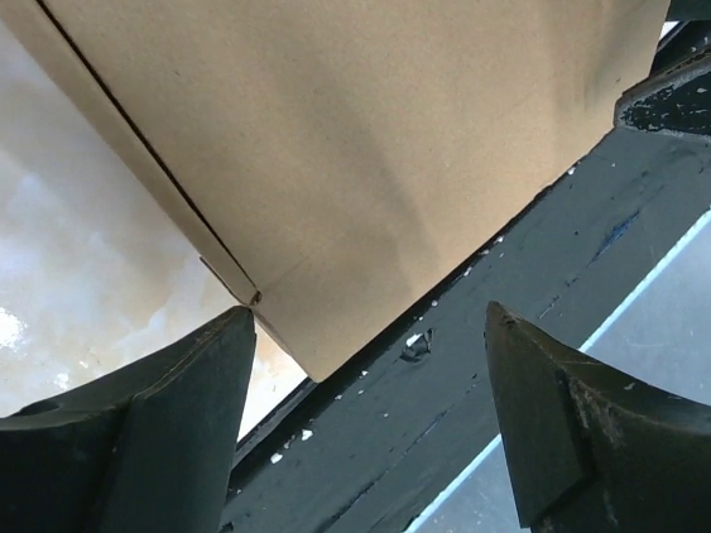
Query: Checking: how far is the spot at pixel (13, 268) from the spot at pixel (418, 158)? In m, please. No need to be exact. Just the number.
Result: 0.13
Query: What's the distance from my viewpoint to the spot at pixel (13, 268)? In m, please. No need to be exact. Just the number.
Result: 0.15
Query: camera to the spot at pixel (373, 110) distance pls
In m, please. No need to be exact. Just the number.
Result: 0.12
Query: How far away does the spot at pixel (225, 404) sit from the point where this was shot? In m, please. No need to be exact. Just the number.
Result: 0.12
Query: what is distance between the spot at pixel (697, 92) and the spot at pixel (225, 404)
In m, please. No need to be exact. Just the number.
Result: 0.16
